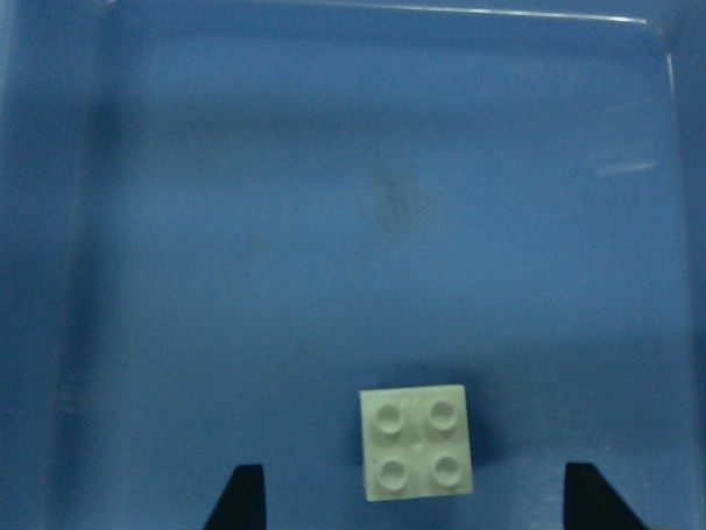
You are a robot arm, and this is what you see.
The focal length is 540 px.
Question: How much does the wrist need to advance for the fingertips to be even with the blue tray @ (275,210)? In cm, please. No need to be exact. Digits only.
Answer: 5

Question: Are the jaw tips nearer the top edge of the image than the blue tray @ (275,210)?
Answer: no

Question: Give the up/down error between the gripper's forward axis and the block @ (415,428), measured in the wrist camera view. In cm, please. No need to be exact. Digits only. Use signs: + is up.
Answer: 1

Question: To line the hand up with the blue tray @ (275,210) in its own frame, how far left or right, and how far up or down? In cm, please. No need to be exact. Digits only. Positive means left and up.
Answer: [5, 8]

